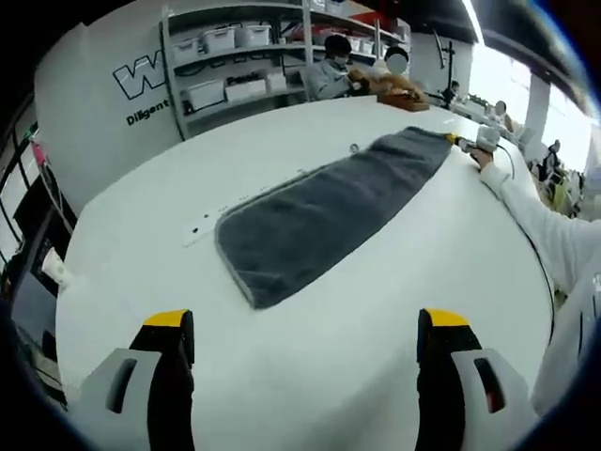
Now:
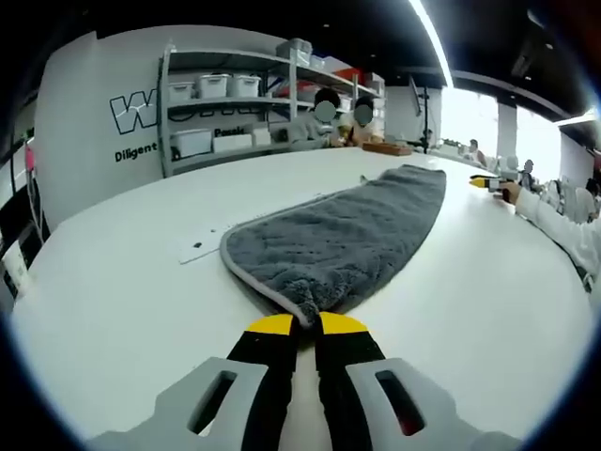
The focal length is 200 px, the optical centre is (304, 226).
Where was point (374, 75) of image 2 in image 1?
[399, 21]
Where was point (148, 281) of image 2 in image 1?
[165, 262]
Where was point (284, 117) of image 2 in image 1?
[300, 61]
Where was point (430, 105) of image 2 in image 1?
[458, 59]
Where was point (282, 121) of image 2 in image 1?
[298, 65]
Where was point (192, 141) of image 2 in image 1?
[203, 94]
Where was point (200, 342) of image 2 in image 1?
[196, 304]
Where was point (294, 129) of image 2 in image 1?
[310, 73]
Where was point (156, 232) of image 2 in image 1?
[168, 215]
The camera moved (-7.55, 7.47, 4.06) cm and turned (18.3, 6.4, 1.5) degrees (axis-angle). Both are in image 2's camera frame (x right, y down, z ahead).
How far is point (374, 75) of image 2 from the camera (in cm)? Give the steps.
In image 1: (399, 21)
Lens distortion: too large to triangulate
Depth ≈ 385.6 cm
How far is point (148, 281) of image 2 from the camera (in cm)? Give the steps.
In image 1: (165, 262)
Lens distortion: too large to triangulate
Depth ≈ 14.9 cm
